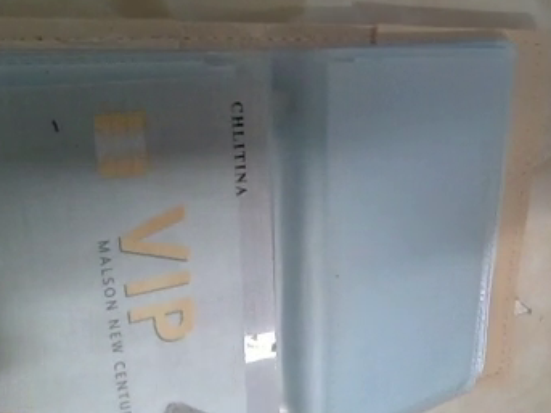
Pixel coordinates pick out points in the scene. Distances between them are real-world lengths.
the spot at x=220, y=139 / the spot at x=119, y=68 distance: 0.02 m
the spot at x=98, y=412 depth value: 0.12 m
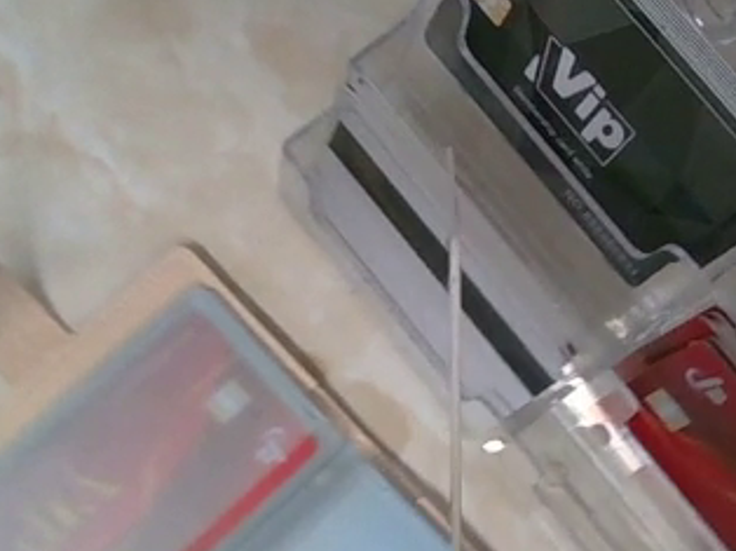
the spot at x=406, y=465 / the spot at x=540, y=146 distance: 0.10 m
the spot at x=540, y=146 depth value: 0.22 m
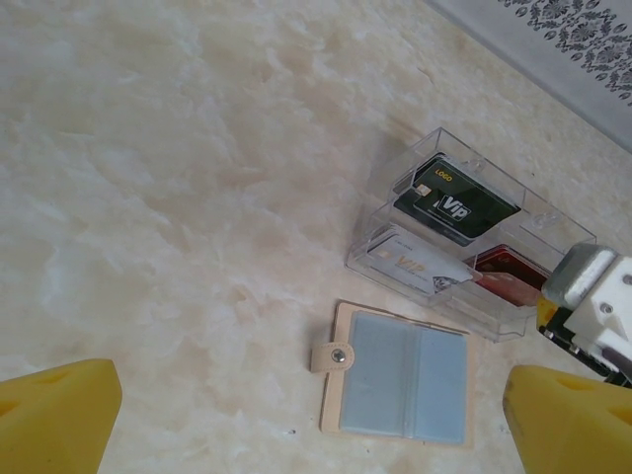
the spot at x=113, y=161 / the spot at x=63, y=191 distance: 0.04 m
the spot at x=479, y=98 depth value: 0.50 m
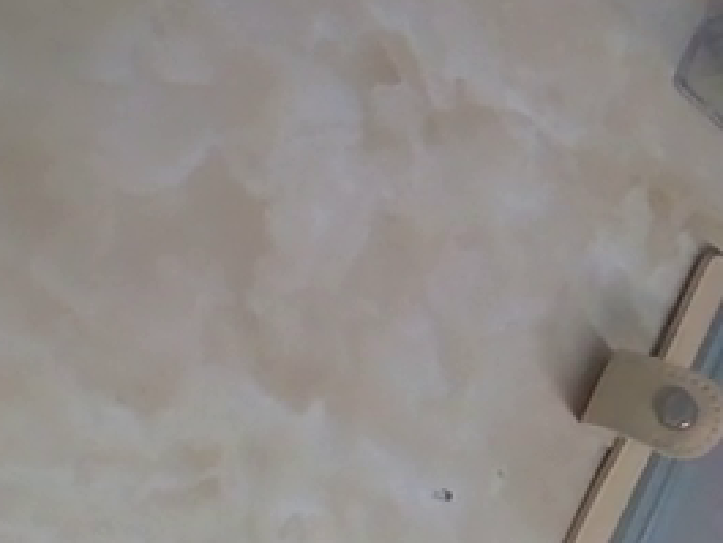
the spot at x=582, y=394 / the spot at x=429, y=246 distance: 0.06 m
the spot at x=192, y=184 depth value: 0.24 m
